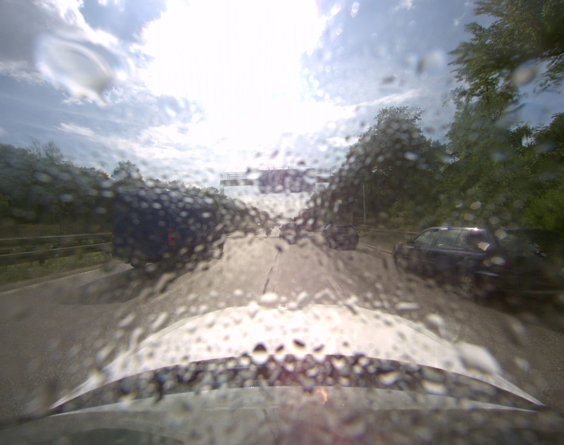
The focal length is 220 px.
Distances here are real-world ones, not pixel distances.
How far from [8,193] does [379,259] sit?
247 ft

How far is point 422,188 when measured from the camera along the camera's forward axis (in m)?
24.2

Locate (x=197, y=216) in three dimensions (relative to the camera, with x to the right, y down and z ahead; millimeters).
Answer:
(-3307, -231, 8820)

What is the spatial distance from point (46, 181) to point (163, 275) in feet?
184

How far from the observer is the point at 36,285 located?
231 inches

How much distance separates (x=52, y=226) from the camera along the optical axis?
1849 inches

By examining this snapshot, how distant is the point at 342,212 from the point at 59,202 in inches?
2664

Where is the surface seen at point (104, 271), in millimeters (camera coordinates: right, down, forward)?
(-5875, 1589, 7519)

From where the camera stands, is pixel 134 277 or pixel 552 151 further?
pixel 552 151

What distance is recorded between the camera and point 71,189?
143ft

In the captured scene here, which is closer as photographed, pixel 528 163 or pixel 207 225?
pixel 207 225

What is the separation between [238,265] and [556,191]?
16.4m

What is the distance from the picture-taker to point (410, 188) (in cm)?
2731

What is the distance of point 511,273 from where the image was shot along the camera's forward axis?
344 cm

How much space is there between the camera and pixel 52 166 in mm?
43405

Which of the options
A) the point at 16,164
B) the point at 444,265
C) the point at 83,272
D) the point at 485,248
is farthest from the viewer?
the point at 16,164

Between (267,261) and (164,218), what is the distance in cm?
386

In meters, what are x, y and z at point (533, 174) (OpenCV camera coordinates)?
(15.34, -2.90, 13.05)

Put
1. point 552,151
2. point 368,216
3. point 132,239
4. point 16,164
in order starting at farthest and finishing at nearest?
point 16,164
point 368,216
point 552,151
point 132,239

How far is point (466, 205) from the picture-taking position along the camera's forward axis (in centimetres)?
1568

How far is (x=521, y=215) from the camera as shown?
11.3m

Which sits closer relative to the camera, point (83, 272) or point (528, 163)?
point (83, 272)

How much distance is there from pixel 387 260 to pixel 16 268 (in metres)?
12.2
